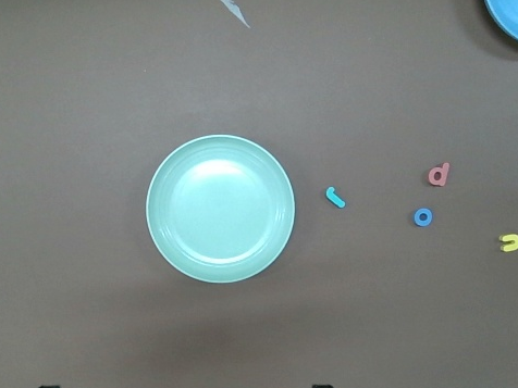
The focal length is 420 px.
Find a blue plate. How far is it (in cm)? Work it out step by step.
Location: (219, 203)
Edges: (147, 208), (294, 208)
Size in pixels = 294 − 147 = 147 px
Physical size ≈ 19.6 cm
Depth = focal length × physical size ÷ size in pixels = 420 × 19.6 ÷ 147 = 56.0 cm
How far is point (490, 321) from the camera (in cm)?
60.3
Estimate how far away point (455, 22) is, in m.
0.553
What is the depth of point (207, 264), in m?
0.582
